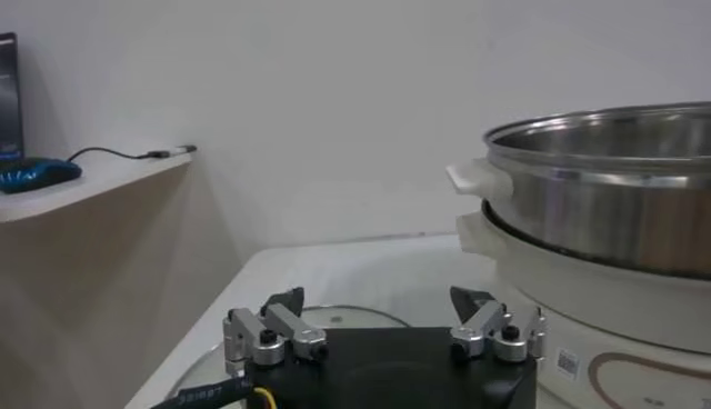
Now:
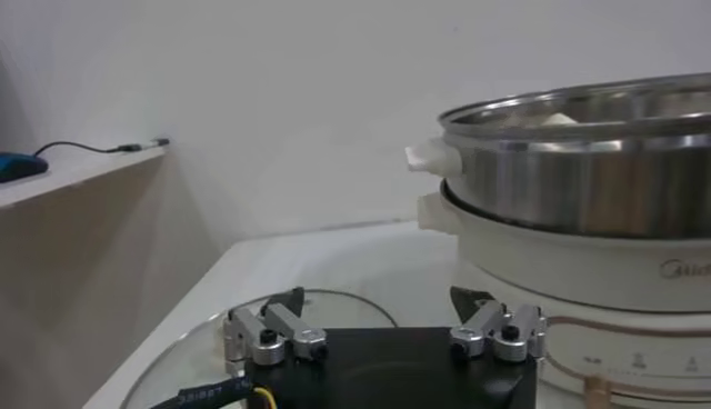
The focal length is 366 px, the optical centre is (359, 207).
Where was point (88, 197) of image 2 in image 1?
[116, 202]
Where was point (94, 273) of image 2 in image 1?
[119, 277]
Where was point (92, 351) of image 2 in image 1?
[114, 353]
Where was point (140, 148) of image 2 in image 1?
[169, 155]
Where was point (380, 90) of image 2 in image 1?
[409, 102]
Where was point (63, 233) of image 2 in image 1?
[91, 237]
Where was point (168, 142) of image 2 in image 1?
[195, 149]
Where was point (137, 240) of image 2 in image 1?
[161, 245]
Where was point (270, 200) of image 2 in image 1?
[294, 209]
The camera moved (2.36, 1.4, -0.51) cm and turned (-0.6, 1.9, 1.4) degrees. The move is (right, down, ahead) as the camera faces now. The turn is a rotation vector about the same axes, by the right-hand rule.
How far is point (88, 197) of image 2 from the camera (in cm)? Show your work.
Match in image 1: (116, 202)
Lens distortion: small
With the camera's turn undone = (116, 202) rotated by (0.6, -1.9, -1.4) degrees = (98, 204)
Shift in x = 98 − 88 = 10 px
Pixels from centre = 98 − 359 = -261 px
Depth = (focal length × move right − pixels from centre × move ahead) / shift = (366 × 2.36 − (-261) × (-0.51)) / 10 = (863.76 − 133.11) / 10 = 730.65 / 10 = 73.1 cm
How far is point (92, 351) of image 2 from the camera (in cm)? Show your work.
Match in image 1: (114, 353)
Lens distortion: small
With the camera's turn undone = (114, 353) rotated by (0.6, -1.9, -1.4) degrees = (101, 358)
Shift in x = 101 − 92 = 9 px, too small to triangulate
Depth by eye ≈ 86.5 cm
